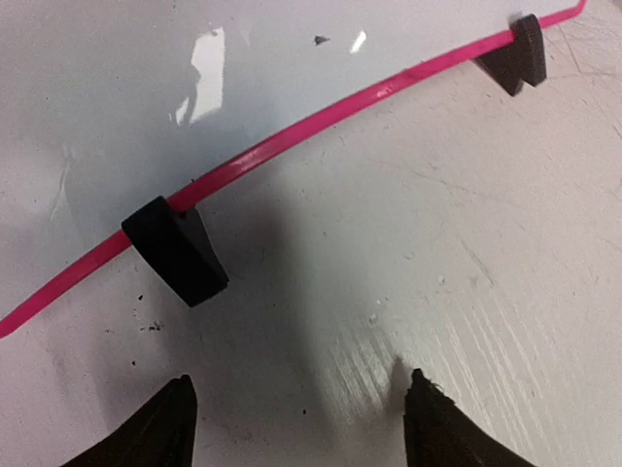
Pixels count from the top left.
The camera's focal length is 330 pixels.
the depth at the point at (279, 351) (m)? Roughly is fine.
Close to 0.10 meters.
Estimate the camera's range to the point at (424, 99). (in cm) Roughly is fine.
The point at (424, 99) sits about 13 centimeters away.
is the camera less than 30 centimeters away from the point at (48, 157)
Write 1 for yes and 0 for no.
1
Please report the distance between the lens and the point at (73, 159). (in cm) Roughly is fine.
About 13 centimeters.
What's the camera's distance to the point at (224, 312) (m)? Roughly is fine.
Estimated at 0.11 meters.
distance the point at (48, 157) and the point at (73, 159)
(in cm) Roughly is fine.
About 2 centimeters.
